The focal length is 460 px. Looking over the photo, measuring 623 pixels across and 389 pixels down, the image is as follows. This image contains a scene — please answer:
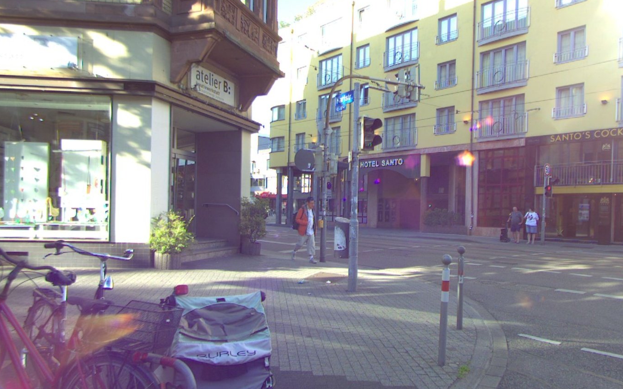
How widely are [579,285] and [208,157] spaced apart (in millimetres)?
9104

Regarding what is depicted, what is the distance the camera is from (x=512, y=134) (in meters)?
25.0

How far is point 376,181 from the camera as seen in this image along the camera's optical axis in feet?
119

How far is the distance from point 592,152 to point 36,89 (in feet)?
77.1

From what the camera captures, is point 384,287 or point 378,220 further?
point 378,220

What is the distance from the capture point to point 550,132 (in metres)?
23.6

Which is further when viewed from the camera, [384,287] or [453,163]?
[453,163]

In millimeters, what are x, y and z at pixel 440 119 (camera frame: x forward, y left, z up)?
(28785, -8012, 4520)

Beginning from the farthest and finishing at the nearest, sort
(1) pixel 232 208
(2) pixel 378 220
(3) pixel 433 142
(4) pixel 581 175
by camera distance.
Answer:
(2) pixel 378 220 → (3) pixel 433 142 → (4) pixel 581 175 → (1) pixel 232 208

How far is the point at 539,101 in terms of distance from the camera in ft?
79.1

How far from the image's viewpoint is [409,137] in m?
30.4

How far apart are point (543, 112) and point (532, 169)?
2853 mm

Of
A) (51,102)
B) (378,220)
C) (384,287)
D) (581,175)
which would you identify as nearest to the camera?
(384,287)

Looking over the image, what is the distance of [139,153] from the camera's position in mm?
8717

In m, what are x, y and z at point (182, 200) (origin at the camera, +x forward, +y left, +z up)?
(12.15, 3.47, -0.16)

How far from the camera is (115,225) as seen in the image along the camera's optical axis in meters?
8.63

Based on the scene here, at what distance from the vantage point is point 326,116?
1252 centimetres

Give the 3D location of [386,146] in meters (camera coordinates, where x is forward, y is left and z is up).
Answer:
(31.57, -5.16, 3.16)

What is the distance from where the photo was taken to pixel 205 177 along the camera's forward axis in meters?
12.4

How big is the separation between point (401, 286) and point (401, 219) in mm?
29942

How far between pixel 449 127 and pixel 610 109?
8.58m

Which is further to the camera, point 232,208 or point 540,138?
point 540,138

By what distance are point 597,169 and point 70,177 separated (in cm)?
2289
